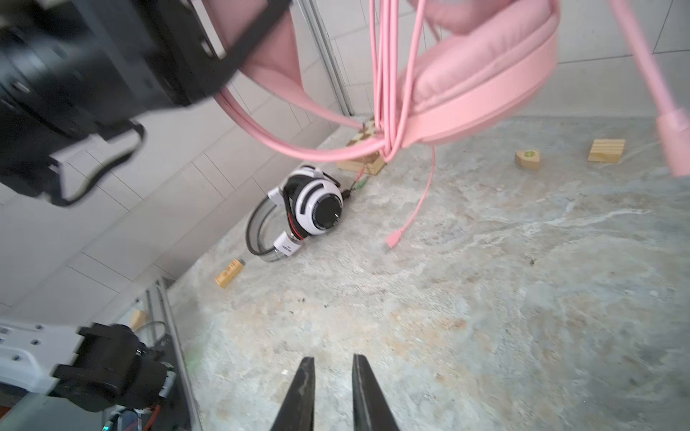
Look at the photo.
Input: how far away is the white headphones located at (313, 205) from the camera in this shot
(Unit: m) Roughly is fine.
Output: 0.42 m
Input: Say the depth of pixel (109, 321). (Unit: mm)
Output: 609 mm
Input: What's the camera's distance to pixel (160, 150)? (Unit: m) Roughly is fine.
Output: 0.56 m
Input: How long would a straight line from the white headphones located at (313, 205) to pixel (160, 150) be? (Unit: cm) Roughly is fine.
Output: 42 cm
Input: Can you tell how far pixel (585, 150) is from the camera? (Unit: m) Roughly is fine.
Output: 0.36 m
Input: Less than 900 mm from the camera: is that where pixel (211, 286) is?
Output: yes
